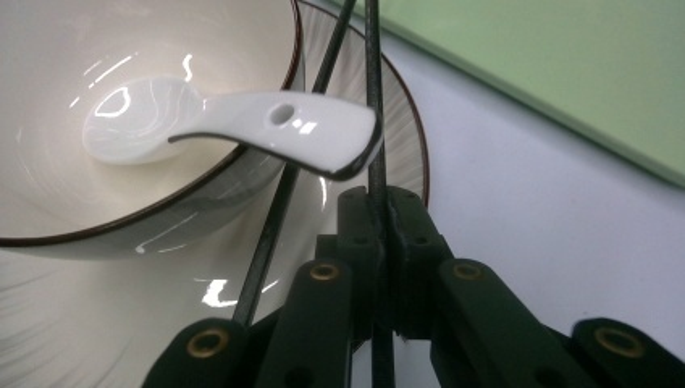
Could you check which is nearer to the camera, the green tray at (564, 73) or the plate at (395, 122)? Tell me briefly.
the plate

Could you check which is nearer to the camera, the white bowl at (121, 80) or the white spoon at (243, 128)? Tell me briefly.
the white spoon

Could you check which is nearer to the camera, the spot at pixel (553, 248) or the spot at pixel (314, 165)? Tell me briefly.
the spot at pixel (314, 165)

